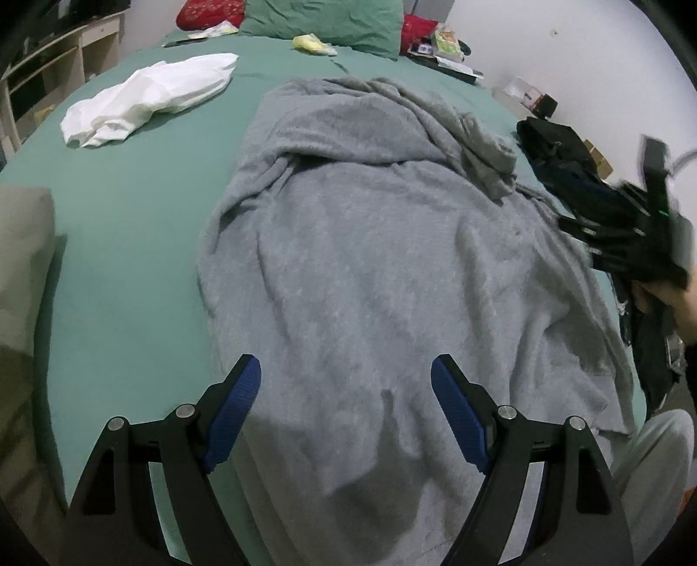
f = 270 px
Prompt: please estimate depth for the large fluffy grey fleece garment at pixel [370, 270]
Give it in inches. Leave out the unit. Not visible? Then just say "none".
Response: 7.2

